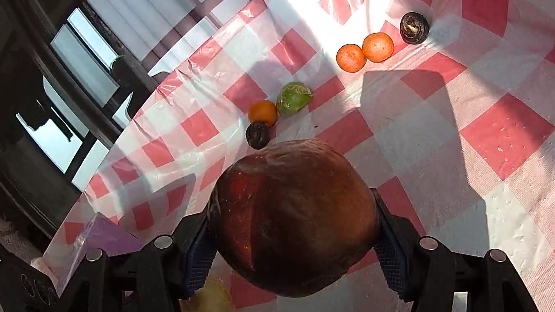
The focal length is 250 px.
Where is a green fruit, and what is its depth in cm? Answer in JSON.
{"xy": [295, 95], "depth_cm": 34.8}
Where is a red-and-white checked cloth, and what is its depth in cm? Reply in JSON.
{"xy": [484, 134], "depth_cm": 13.9}
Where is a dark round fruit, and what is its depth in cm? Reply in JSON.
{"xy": [414, 27], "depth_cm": 25.8}
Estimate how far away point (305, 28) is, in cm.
37.2
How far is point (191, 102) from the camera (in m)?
0.420
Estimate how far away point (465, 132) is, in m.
0.152
